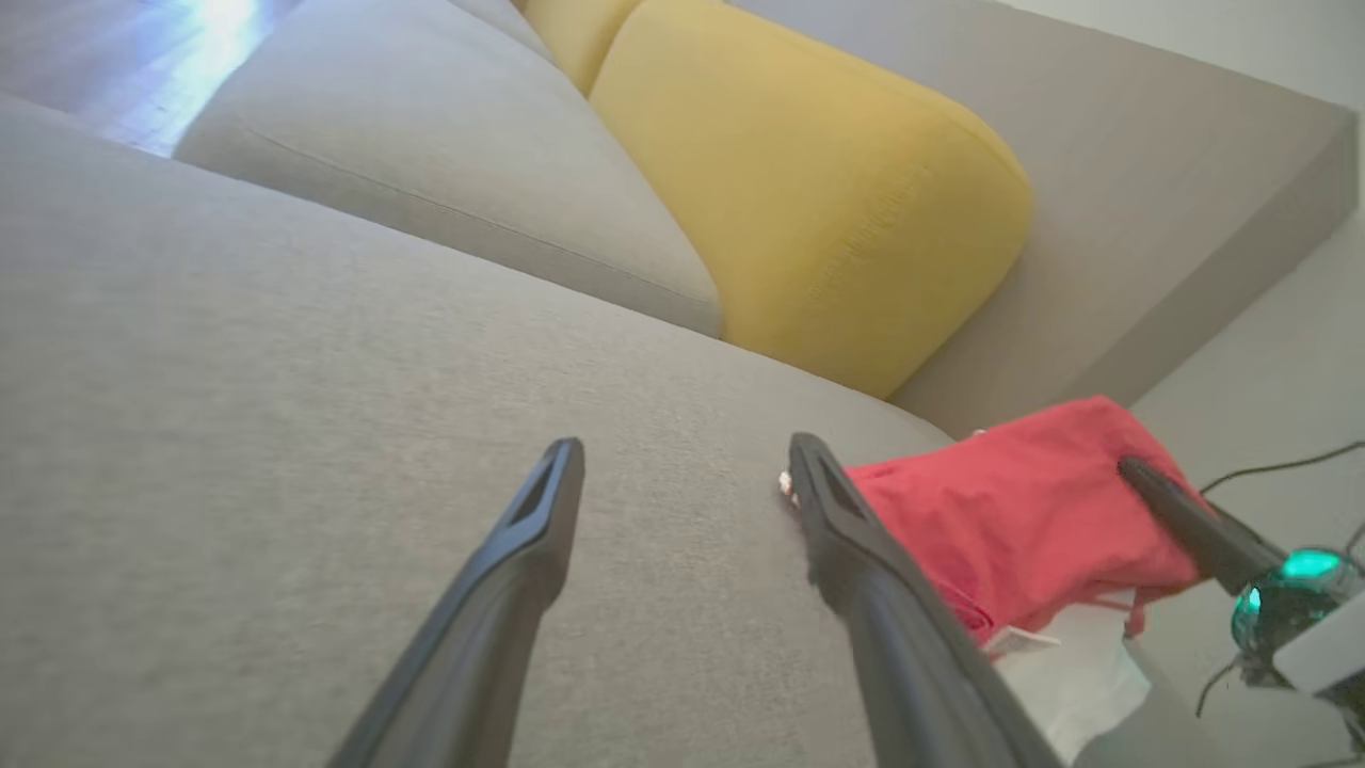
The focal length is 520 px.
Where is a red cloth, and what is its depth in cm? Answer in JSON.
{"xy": [1016, 515], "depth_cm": 26.0}
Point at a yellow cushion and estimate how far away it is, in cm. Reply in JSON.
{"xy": [846, 193], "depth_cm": 61.6}
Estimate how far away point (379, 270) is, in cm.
26.2
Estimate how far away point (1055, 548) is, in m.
0.259
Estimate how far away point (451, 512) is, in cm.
17.6
